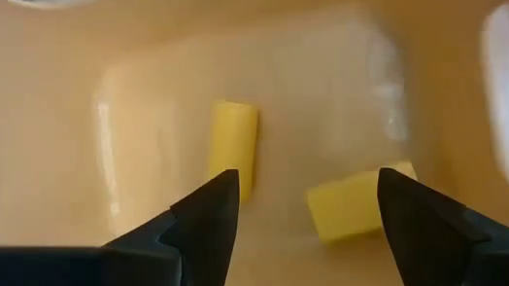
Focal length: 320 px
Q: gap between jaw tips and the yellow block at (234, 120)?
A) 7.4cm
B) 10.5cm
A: B
